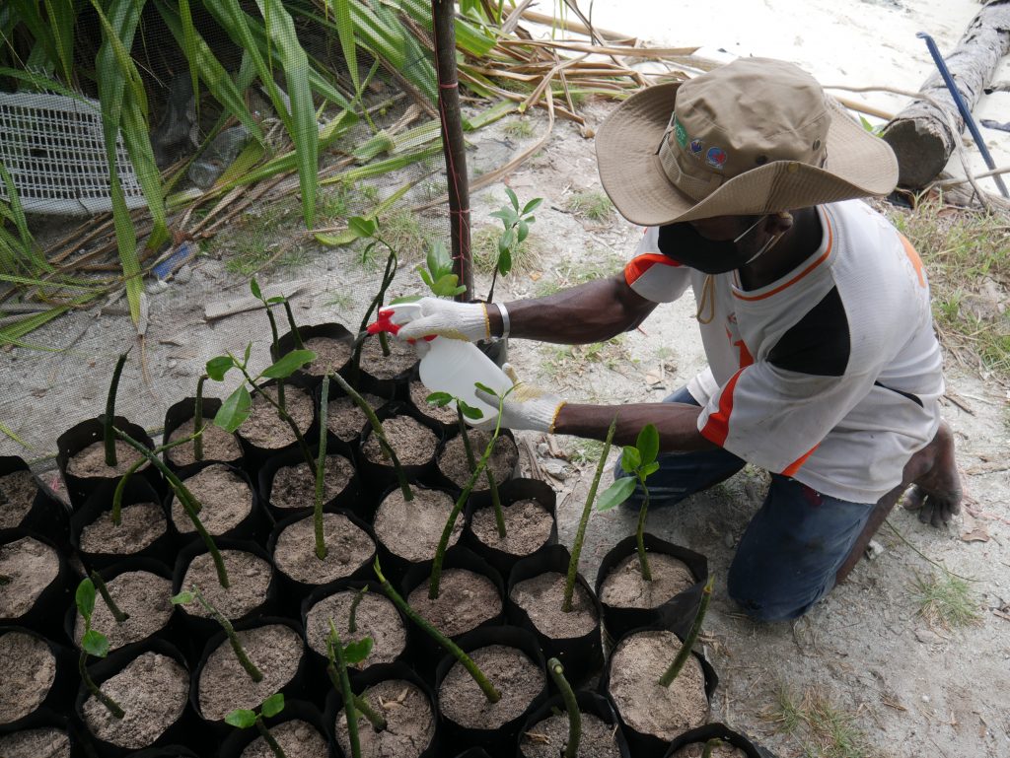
(1) What's the z-distance of the black polybag planter near (560, 648) from the camera?
Solution: 1.46 m.
(2) From the camera, how far is the white and orange shirt?
Solution: 1.40 m.
(3) What's the distance to the black face mask from the camera position?
Solution: 1.36 m.
